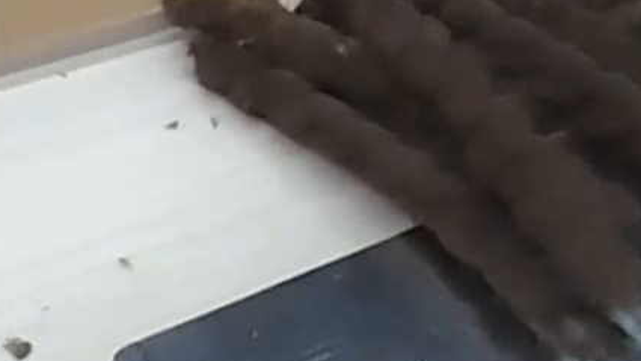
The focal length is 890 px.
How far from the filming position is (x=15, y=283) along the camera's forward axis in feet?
1.82

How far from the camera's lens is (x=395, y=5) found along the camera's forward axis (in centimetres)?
65.0

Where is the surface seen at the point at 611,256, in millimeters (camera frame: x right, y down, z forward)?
(154, 40, 483)

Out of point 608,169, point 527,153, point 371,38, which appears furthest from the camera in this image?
point 371,38

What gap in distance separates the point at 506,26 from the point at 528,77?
0.04 meters

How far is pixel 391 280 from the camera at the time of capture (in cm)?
56.0

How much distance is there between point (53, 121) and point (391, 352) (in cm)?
31.8

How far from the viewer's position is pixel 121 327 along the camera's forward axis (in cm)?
53.9

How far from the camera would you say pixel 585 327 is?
48.7cm

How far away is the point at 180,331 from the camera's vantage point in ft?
1.68

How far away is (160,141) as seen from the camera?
659mm

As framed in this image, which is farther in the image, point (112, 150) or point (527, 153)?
point (112, 150)

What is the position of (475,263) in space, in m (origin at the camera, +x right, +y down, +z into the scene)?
(0.095, 0.051, 0.548)

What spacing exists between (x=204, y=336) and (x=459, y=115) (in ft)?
0.68

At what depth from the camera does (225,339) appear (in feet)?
1.68

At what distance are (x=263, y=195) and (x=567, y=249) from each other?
0.22m

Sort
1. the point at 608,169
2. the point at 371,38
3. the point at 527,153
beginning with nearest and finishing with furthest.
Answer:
the point at 527,153
the point at 608,169
the point at 371,38

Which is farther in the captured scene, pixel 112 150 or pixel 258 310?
pixel 112 150

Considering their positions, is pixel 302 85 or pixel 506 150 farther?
pixel 302 85

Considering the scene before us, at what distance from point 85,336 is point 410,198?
22.5 centimetres

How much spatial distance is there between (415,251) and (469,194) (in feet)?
0.19

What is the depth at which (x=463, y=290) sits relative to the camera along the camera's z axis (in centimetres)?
56.5

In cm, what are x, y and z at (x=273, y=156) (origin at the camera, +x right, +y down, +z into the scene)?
(-3.5, -1.8, 65.7)
